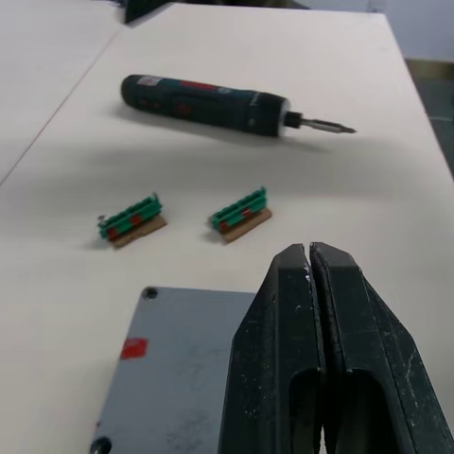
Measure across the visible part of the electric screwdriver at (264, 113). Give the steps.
Real span ≈ 23.8 cm
Endpoints: (121, 90), (352, 128)
Apparent span = √((352 - 121)² + (128 - 90)²) = 234 px
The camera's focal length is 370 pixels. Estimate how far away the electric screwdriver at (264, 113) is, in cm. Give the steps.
Distance = focal length · real span / apparent span = 370 · 23.8 / 234 = 37.6 cm
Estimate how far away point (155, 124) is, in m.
0.385
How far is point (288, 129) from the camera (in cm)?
38.2
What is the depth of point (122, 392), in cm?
15.2
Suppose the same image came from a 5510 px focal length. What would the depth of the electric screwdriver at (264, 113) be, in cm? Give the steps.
Distance = focal length · real span / apparent span = 5510 · 23.8 / 234 = 560.4 cm
